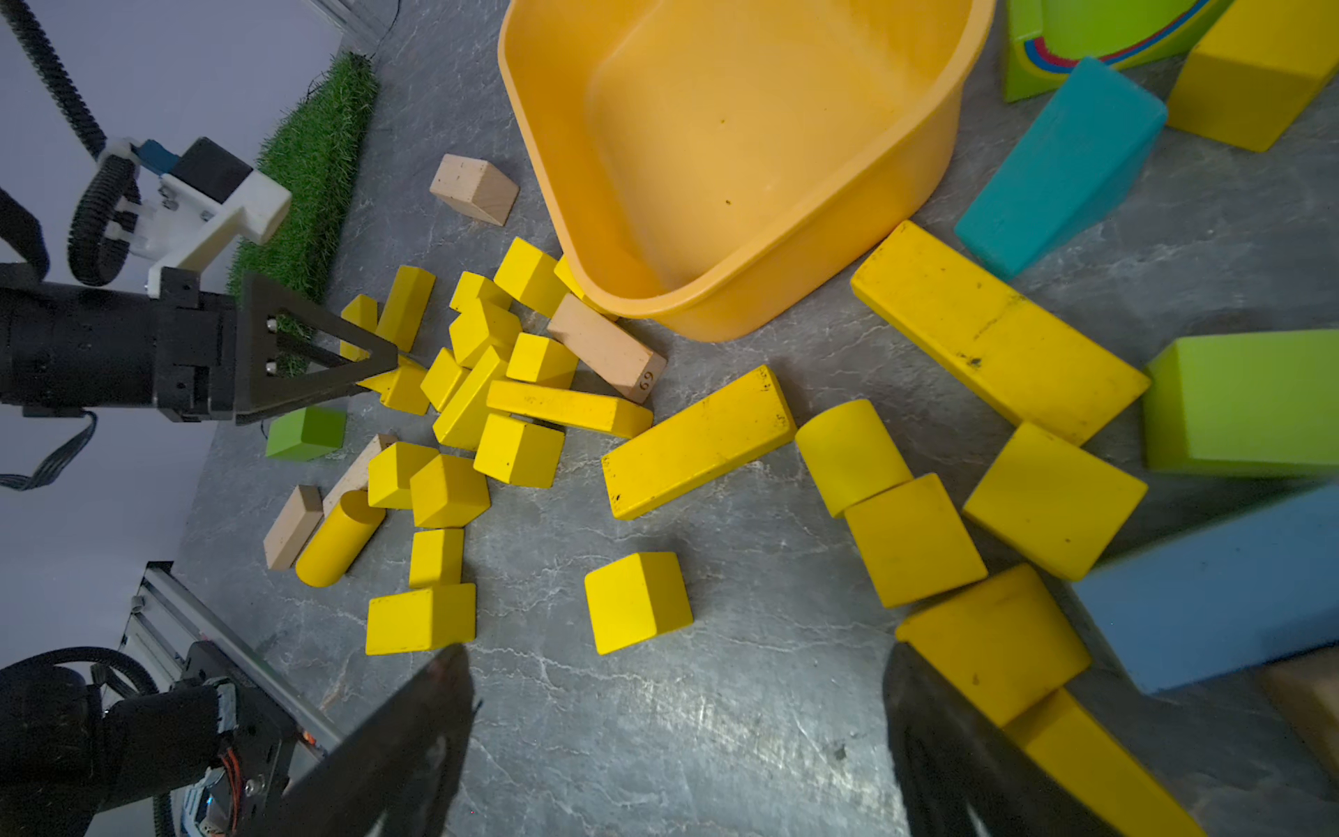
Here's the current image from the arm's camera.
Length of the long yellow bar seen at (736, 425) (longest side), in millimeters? 89 mm
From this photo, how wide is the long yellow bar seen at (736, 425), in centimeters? 3.1 cm
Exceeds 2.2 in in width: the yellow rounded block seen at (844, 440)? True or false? False
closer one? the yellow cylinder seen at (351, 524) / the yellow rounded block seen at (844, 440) The yellow rounded block
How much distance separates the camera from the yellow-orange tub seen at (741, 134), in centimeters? 24.1 cm
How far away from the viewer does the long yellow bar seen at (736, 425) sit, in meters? 0.195 m
